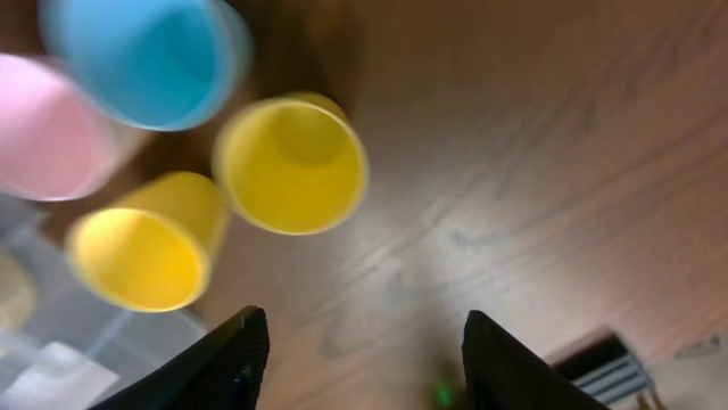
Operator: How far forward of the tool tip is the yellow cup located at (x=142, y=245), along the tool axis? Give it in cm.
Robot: 13.8cm from the fingertips.
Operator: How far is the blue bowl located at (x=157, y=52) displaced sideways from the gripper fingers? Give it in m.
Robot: Best guess: 0.122m to the left.
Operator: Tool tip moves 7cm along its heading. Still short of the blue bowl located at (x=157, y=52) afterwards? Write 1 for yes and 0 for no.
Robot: 1
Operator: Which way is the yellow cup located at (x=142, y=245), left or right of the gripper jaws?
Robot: Pretty sure it's left.
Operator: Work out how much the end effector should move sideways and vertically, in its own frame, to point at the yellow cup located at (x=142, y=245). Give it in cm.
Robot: Move the gripper 14.6cm to the left and 5.6cm down.
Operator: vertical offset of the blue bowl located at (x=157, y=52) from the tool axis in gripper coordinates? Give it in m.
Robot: The gripper's vertical error to the blue bowl located at (x=157, y=52), expressed in its own frame, is 0.062m up.
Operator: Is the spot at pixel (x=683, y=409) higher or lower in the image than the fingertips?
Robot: In the image, the spot at pixel (x=683, y=409) appears lower than the fingertips.
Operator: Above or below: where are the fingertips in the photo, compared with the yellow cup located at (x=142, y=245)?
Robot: In the photo, the fingertips are below the yellow cup located at (x=142, y=245).
